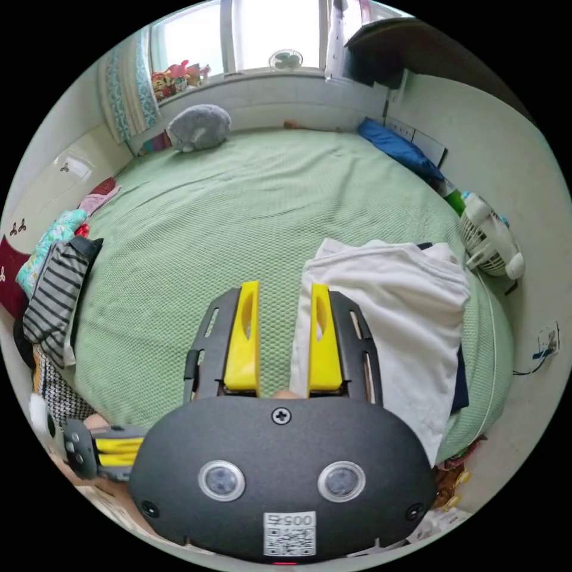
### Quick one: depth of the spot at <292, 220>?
Its depth is about 35.1 cm.

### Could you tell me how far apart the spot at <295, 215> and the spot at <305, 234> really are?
Somewhere around 6.6 cm.

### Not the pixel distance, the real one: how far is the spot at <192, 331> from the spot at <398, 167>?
About 100.3 cm, straight-line.

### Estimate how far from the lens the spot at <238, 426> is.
About 4.1 cm.

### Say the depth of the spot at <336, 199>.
I'd estimate 40.3 cm.

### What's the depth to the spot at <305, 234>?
That's 33.3 cm.

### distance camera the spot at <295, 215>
Its depth is about 36.1 cm.

